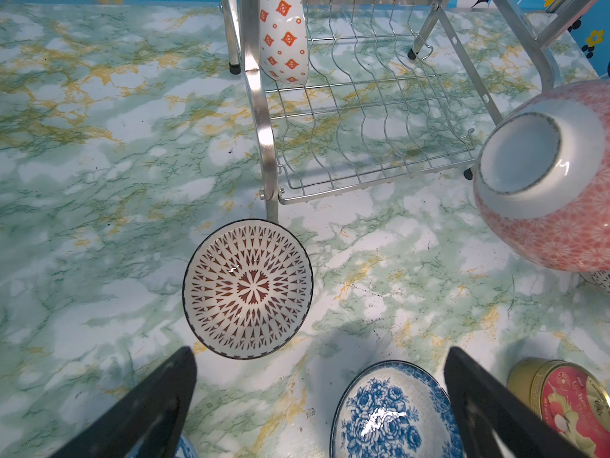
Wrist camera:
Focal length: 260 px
Range to point (353, 424)?
10.2 in
How far off is point (363, 192) from whoever took this picture?
13.7 in
From this vantage point, how far off is point (590, 62)?
22.9 in
Compute the depth of point (68, 145) in camera coordinates.
12.2 in
